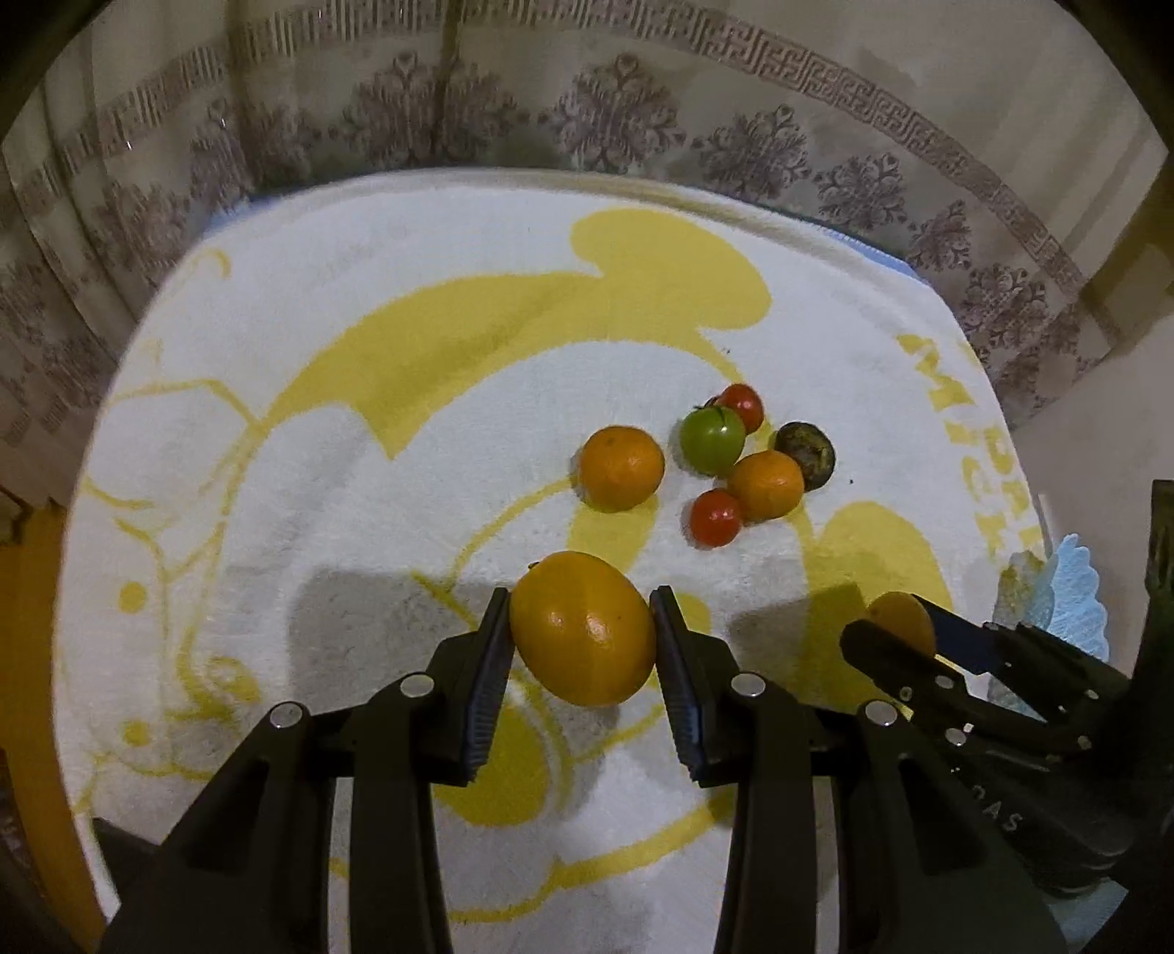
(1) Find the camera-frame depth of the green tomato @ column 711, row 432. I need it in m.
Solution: Its depth is about 0.214 m.
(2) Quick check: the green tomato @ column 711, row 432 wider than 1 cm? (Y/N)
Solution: Y
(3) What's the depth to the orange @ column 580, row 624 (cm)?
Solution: The camera is 9.9 cm from the orange @ column 580, row 624.
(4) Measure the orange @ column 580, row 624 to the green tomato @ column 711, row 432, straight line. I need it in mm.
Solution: 144 mm
